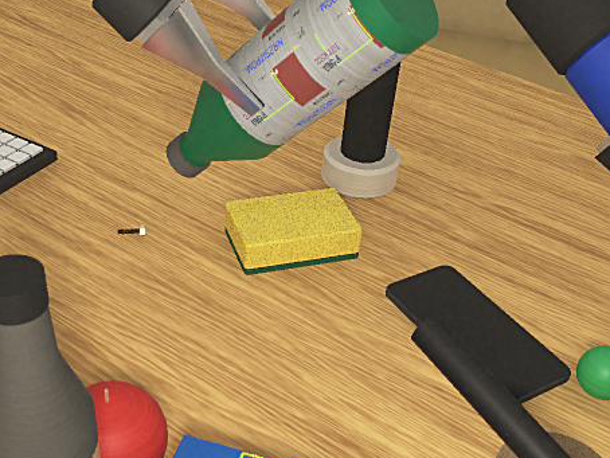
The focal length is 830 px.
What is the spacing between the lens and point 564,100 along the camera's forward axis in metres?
1.087

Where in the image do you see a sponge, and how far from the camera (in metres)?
[292, 230], 0.746 metres

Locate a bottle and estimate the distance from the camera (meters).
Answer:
(313, 57), 0.474 meters

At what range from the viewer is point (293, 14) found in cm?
48.1

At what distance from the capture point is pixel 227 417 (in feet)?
1.987

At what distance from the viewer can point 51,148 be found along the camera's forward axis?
0.889 meters

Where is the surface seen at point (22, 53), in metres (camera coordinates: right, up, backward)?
(-0.363, 0.225, -1.068)

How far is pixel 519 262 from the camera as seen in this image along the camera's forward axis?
794 millimetres

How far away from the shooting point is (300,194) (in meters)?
0.795

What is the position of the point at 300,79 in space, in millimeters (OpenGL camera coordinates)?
(-3, 86, -485)

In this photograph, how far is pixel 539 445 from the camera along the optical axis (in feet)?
1.465

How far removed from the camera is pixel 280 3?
4.183 ft
